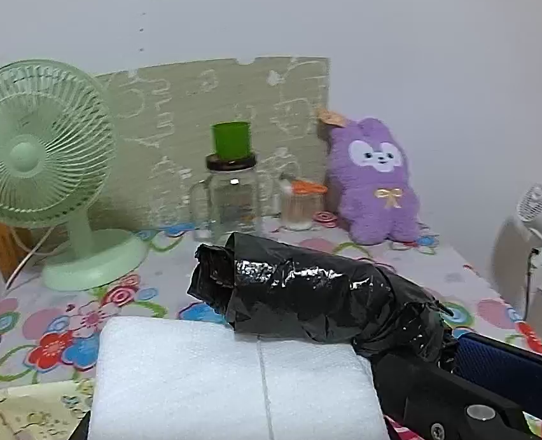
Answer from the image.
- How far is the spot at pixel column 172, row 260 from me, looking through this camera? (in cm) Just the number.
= 57.0
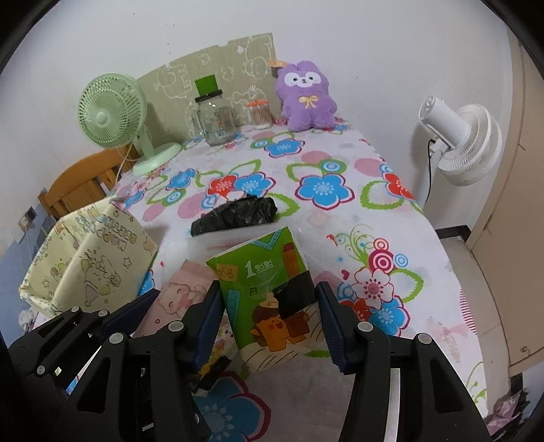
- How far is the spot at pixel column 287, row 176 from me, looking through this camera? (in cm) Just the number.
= 32.4
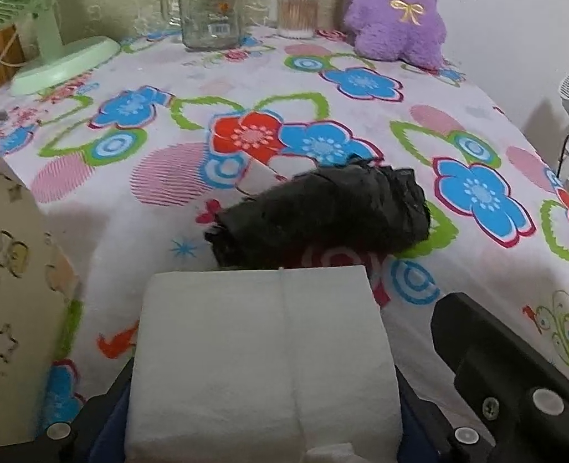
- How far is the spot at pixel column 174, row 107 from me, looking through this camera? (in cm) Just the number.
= 26.3
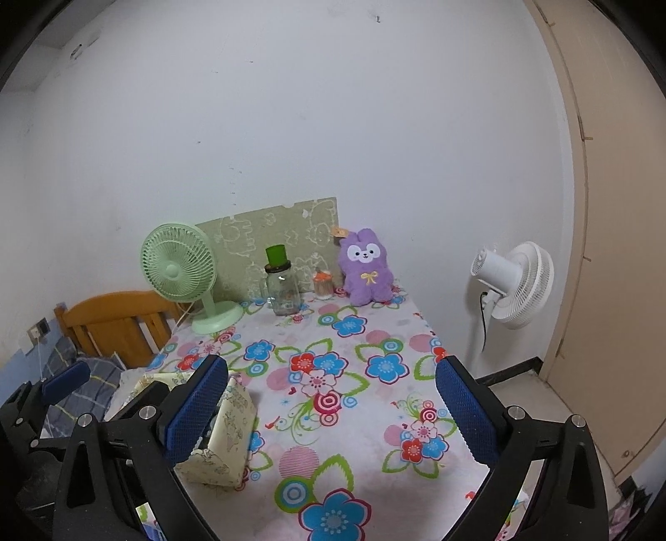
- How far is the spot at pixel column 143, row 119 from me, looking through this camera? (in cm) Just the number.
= 55.8
